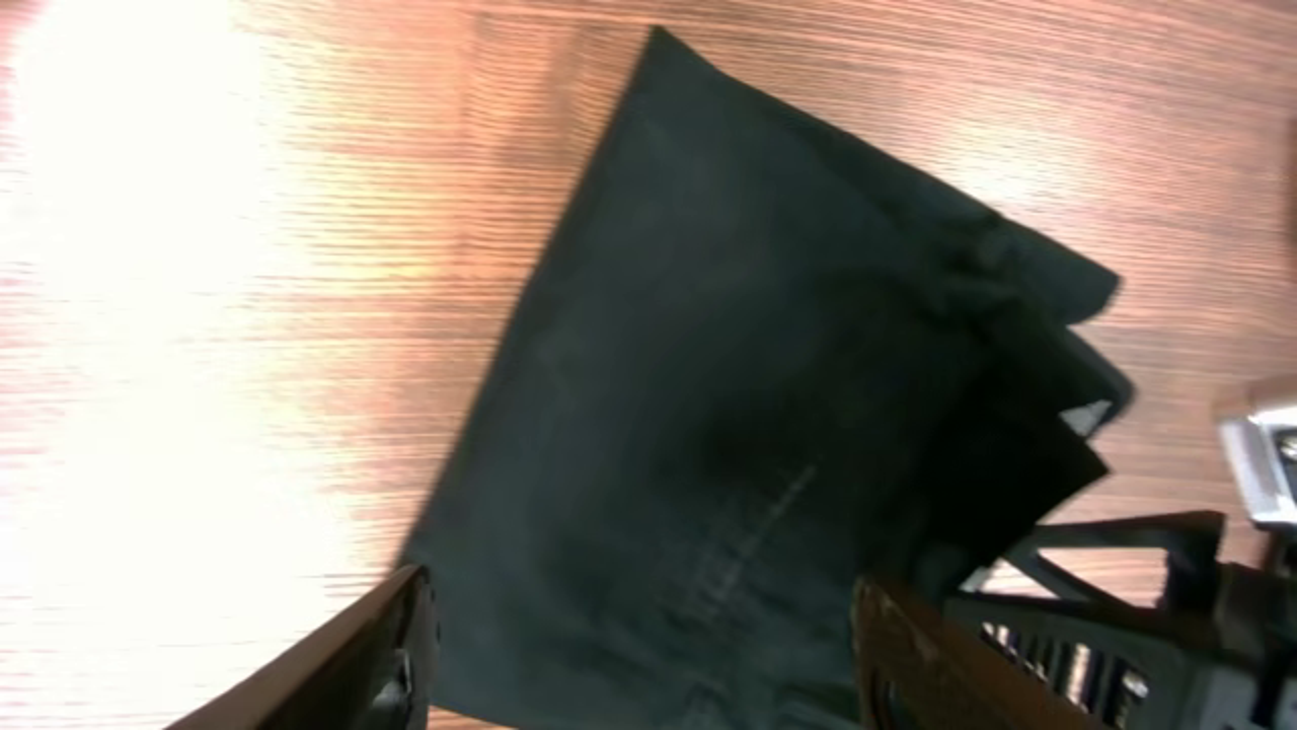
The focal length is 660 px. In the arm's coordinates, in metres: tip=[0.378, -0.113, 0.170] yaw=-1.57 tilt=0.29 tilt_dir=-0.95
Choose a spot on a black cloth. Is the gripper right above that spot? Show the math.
Black cloth: pixel (795, 366)
Where the gripper would land: (543, 323)
Offset right in the picture ≈ 0.110 m
Offset up in the picture ≈ -0.024 m
Picture right, in the arm's axes = (cos(yaw), sin(yaw)) = (cos(-1.57), sin(-1.57)) = (0.001, -1.000)
Picture up, in the arm's axes = (-sin(yaw), cos(yaw)) = (1.000, 0.001)
Move = offset right · picture right + offset up · picture up = 0.110 · (0.001, -1.000) + (-0.024) · (1.000, 0.001) = (-0.024, -0.110) m
New position = tip + move = (0.378, -0.113) + (-0.024, -0.110) = (0.354, -0.223) m
Length of the move = √((-0.024)² + (-0.110)²) = 0.113 m
Lined up (within 0.02 m)? 0.113 ≥ 0.02, so no
